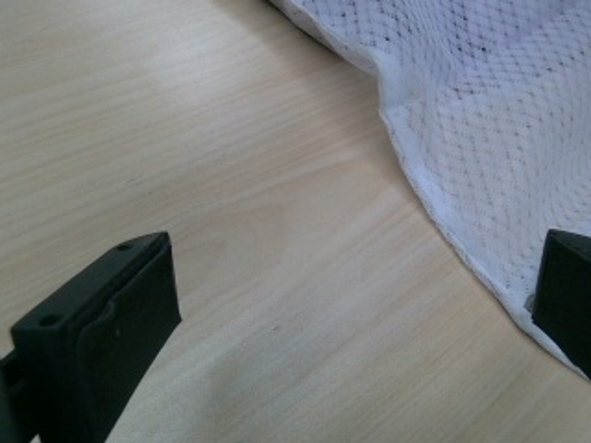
Going by depth from the camera, is point column 558, row 220 the nearer one relative to point column 41, row 87? Reply YES or NO.
YES.
what is distance between point column 10, row 303 and point column 41, row 87
In inches, please. Roughly is fine. Just the number.
5
Estimate the camera's range to point column 220, row 96. In inches, please. Roughly is fine. Just the number.
9
